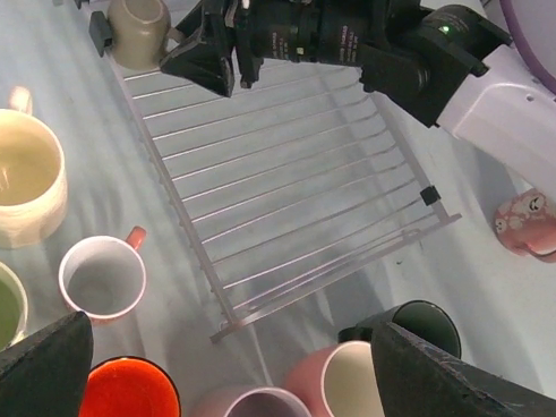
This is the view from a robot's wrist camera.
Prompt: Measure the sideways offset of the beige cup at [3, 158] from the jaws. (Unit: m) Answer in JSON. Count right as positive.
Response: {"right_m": -0.211}

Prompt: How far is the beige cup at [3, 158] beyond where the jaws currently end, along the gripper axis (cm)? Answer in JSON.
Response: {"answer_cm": 28.8}

